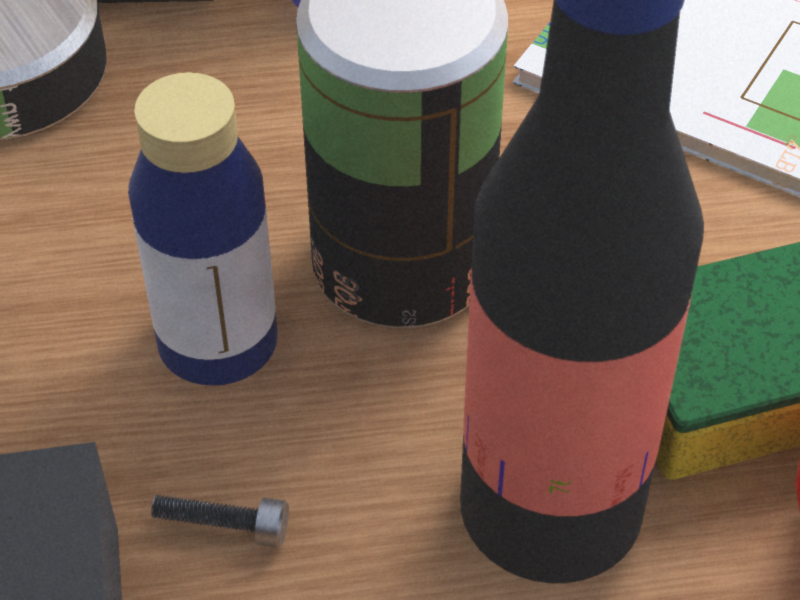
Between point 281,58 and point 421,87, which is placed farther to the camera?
point 281,58

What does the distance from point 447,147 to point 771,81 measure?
195mm

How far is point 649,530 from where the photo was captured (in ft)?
1.719

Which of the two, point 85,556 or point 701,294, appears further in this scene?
point 701,294

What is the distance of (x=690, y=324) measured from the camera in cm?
53.5

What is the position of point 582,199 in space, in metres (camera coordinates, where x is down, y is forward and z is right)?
(-0.024, 0.391, 0.044)

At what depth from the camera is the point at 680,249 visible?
408 mm

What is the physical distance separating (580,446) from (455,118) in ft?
0.369

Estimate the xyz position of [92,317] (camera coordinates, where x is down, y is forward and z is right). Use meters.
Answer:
(0.006, 0.581, -0.110)

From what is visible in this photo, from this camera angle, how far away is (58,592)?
453 mm

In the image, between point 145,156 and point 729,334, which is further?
point 729,334

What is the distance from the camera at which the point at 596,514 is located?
483 millimetres

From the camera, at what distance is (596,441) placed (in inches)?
17.78

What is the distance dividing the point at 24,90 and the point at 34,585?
9.12 inches

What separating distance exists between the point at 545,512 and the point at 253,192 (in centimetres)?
13.4

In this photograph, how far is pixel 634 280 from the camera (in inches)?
15.86

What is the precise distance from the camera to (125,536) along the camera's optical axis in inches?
20.58
